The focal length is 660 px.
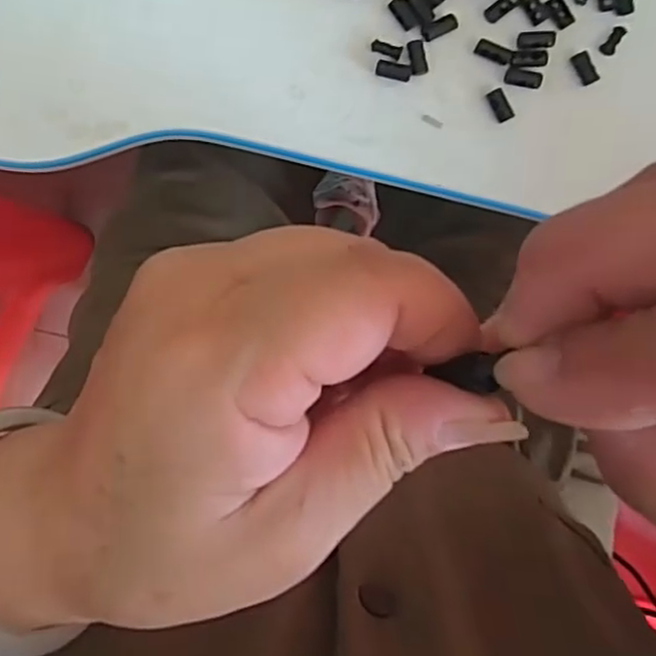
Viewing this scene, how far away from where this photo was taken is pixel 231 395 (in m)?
0.120

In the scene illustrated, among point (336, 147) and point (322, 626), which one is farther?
point (336, 147)

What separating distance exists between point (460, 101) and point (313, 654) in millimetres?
269

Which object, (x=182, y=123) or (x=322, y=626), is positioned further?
(x=182, y=123)

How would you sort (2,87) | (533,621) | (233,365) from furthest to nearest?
(2,87), (533,621), (233,365)

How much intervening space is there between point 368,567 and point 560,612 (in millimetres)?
69

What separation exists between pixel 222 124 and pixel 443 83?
12.2 centimetres

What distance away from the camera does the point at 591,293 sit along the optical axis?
4.68 inches

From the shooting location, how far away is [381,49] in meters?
0.346

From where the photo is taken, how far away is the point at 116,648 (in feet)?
0.707

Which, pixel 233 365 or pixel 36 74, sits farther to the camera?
pixel 36 74

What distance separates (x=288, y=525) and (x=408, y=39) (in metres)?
0.289

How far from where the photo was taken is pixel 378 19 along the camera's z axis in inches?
13.51

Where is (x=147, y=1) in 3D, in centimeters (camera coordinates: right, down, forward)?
(-9.8, -17.7, 33.0)

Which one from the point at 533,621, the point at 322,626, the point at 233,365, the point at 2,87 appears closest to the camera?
the point at 233,365

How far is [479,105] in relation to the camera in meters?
0.358

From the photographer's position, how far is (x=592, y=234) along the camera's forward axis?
11.8 cm

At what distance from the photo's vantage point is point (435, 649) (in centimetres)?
24.7

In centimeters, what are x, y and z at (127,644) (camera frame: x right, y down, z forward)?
(-6.4, 9.7, 21.7)

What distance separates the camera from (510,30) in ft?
1.173

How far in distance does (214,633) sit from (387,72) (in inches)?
10.75

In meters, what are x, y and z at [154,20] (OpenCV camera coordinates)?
(-0.094, -0.168, 0.333)

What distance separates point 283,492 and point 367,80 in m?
0.270
